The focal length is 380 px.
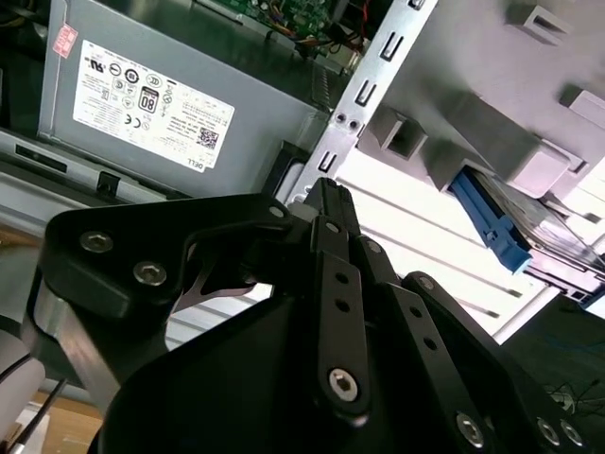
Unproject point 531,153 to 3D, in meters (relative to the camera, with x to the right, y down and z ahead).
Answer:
(0.131, -0.041, 0.211)

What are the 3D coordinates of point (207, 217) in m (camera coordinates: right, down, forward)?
(-0.025, -0.002, 0.099)

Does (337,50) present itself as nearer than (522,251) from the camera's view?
No

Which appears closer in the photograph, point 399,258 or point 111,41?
point 111,41

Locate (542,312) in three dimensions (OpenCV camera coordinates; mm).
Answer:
(989, 361, 1522)

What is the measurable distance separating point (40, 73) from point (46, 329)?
1.016 ft

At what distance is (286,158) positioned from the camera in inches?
7.56

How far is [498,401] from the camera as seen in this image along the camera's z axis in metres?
0.086

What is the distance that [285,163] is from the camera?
7.60 inches

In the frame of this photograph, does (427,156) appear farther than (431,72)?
Yes

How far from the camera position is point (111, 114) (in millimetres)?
194

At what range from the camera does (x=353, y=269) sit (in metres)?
0.100

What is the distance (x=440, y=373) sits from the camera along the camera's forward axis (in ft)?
0.246

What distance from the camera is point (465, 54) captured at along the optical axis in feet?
1.019

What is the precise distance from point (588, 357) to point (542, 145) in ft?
6.422

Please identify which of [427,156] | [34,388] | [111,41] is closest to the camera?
[111,41]

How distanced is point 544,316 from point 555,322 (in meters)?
0.066

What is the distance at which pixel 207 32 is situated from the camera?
294 mm

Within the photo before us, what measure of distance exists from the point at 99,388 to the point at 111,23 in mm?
169

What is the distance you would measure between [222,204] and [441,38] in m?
0.284

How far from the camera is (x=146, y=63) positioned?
181 millimetres

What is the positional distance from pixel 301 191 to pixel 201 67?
78mm

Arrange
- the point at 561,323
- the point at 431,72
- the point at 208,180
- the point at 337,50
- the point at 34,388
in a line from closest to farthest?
1. the point at 208,180
2. the point at 337,50
3. the point at 431,72
4. the point at 34,388
5. the point at 561,323
